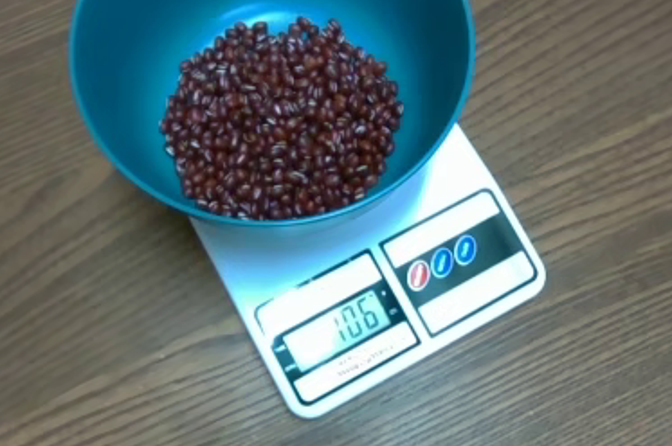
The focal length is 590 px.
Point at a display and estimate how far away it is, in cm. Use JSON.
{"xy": [354, 321], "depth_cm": 29.9}
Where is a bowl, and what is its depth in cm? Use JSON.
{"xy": [157, 8], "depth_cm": 28.2}
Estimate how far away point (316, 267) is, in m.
0.30
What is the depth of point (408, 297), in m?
0.30
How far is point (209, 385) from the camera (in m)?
0.31
